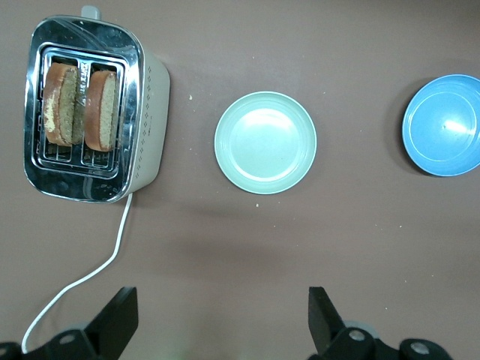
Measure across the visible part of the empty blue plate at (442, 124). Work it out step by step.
Actual span ≈ 19.3 cm
Edges: (440, 78), (440, 175)
Apparent span = 175 − 78 = 97 px
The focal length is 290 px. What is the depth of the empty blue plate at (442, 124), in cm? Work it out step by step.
Depth = focal length × actual span ÷ apparent span = 290 × 19.3 ÷ 97 = 57.7 cm
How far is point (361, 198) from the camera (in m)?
0.612
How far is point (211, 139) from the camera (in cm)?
58.6
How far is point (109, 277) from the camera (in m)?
0.625
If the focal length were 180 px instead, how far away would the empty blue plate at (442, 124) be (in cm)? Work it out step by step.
Depth = focal length × actual span ÷ apparent span = 180 × 19.3 ÷ 97 = 35.8 cm
